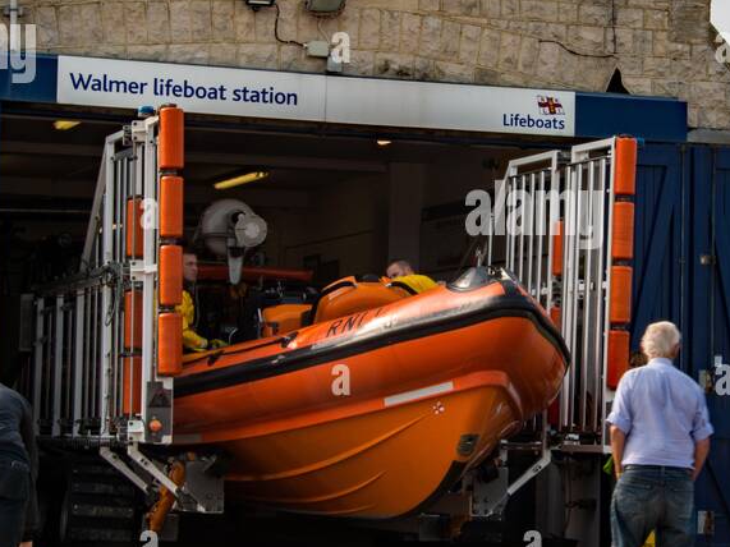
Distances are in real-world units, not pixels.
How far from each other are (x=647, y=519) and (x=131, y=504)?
5.49 metres

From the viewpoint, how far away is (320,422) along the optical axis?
14.9 metres

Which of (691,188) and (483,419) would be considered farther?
(691,188)

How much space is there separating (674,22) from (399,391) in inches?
207

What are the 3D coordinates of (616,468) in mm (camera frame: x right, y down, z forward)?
(1456, 1130, 12062)

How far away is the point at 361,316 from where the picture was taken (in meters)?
14.8

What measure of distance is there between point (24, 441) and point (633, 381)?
3922 mm

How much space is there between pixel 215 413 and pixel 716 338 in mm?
4702

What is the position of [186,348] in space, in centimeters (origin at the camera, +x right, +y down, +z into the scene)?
(-136, 57, 1616)

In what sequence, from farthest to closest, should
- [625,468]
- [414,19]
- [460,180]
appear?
[460,180]
[414,19]
[625,468]

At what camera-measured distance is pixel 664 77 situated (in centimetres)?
1790

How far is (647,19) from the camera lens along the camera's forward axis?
17.9 m

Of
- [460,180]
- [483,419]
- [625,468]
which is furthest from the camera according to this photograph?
[460,180]

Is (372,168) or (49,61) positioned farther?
(372,168)

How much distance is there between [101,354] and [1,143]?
5.96 metres

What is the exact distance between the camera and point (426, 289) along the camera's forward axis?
49.0 ft

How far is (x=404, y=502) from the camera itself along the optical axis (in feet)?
49.7

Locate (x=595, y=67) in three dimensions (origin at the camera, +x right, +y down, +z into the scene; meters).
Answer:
(1.96, -1.76, 17.74)

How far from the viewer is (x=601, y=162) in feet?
51.0

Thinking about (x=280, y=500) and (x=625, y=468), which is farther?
(x=280, y=500)

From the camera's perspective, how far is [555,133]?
17.5 m

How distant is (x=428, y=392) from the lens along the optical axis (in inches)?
559

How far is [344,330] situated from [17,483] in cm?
581
